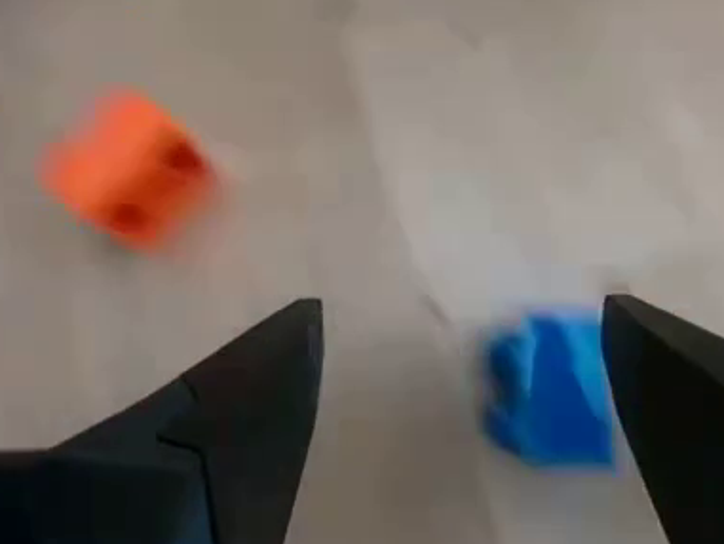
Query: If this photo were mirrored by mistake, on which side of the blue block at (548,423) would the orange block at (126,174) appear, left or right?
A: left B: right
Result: B: right
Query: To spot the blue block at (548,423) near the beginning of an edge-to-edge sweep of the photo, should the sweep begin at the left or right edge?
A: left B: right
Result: B: right
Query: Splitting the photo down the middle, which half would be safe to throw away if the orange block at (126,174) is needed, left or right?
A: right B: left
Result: A: right
